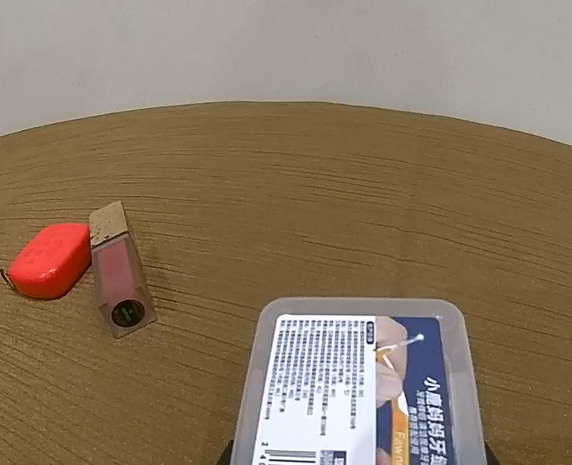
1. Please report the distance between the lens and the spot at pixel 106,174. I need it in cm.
28.4 centimetres
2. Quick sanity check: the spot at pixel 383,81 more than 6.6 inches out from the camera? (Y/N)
Y
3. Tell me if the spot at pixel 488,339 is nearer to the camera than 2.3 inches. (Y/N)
N
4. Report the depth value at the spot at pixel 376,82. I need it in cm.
29.7 centimetres
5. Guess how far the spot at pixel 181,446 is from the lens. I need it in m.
0.118 metres
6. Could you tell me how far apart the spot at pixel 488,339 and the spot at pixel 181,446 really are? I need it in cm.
11.4 centimetres
